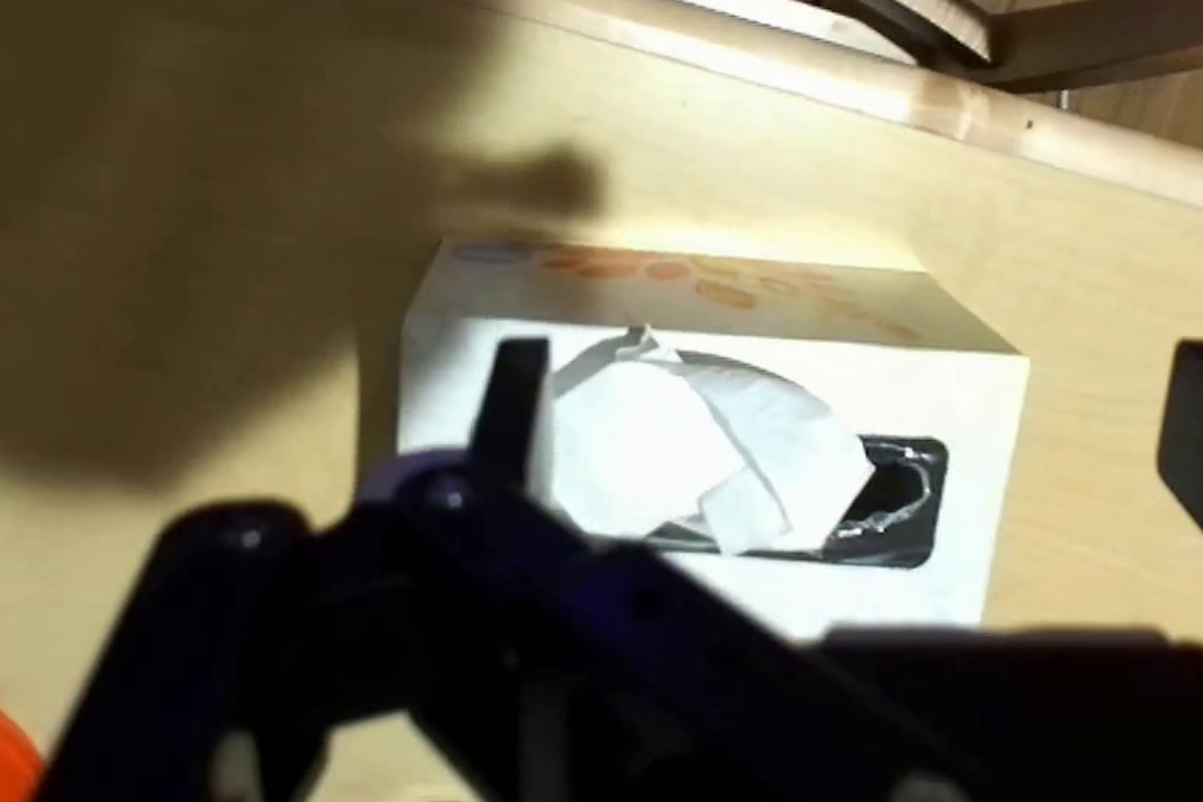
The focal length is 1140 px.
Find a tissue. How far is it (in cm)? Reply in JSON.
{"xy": [699, 445], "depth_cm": 37.3}
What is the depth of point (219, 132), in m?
0.49
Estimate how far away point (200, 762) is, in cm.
8.0
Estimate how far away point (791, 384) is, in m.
0.38
